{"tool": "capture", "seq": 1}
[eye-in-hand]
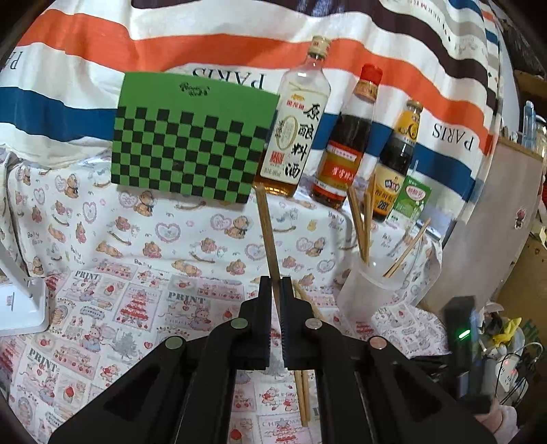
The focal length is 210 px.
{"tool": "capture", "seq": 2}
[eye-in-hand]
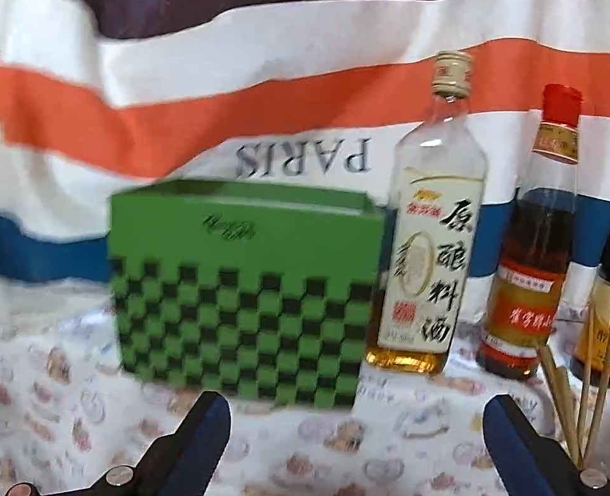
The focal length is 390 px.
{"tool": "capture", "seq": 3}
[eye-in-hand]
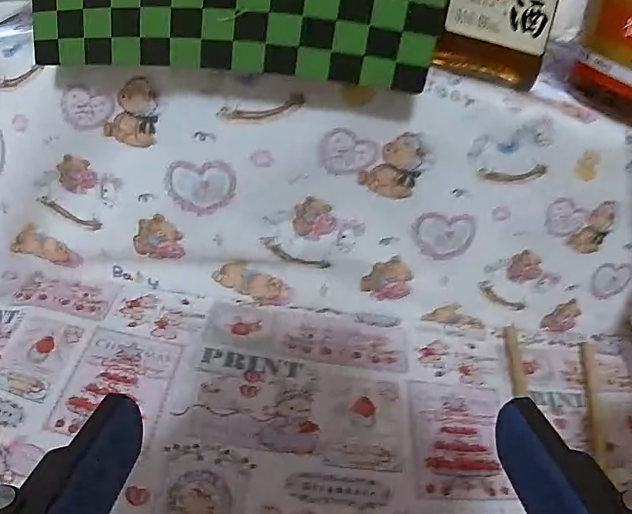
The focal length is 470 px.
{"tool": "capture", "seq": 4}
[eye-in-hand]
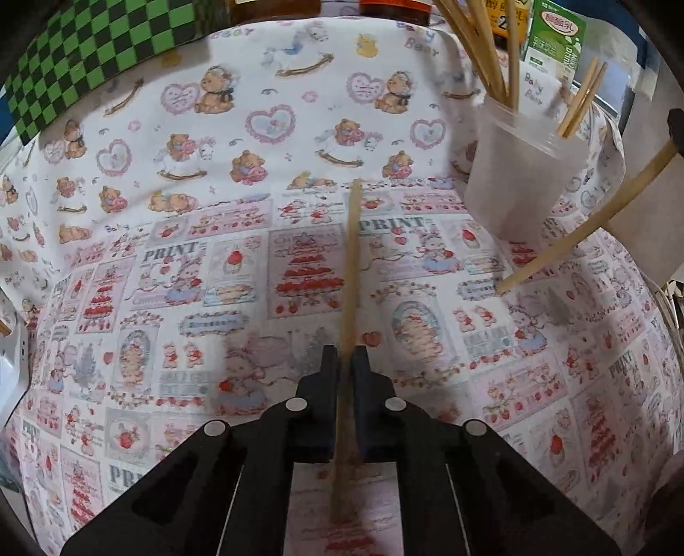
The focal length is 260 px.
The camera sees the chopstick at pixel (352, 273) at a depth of 16.4 cm.
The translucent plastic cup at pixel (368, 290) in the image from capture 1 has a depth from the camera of 29.0 cm.
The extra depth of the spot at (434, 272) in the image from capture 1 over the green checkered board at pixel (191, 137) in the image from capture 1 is 23.9 cm.
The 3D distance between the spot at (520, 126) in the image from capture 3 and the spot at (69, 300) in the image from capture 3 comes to 27.2 cm.
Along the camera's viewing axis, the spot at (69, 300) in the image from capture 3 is 25.9 cm out.
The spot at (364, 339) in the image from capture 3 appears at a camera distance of 27.2 cm.
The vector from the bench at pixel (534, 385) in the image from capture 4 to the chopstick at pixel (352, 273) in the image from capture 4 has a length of 13.6 cm.
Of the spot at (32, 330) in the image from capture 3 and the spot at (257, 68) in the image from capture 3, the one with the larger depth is the spot at (32, 330) in the image from capture 3.
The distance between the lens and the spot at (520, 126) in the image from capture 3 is 21.6 cm.
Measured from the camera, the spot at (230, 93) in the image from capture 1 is 17.6 cm away.
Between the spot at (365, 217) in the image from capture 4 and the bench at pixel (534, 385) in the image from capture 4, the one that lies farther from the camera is the spot at (365, 217) in the image from capture 4.
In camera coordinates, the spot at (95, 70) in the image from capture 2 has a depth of 26.6 cm.
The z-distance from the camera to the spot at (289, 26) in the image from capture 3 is 17.0 cm.
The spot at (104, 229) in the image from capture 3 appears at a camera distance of 25.0 cm.
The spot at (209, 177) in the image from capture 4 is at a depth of 18.5 cm.
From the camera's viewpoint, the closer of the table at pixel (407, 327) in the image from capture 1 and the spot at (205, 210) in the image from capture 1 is the spot at (205, 210) in the image from capture 1.
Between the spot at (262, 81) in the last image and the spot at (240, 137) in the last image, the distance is 4.8 cm.
